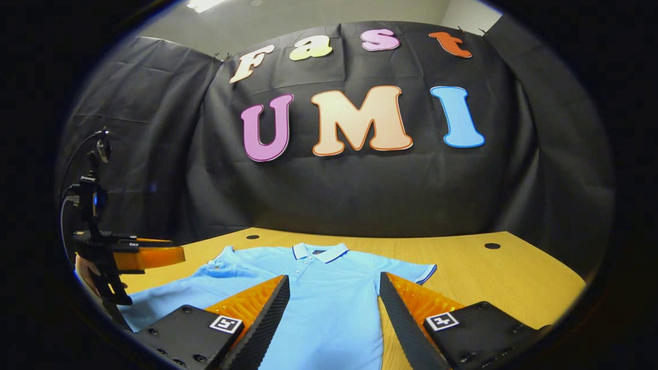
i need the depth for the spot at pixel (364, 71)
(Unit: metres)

0.692

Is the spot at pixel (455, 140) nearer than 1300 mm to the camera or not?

yes

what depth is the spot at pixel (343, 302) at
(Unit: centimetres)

26.3

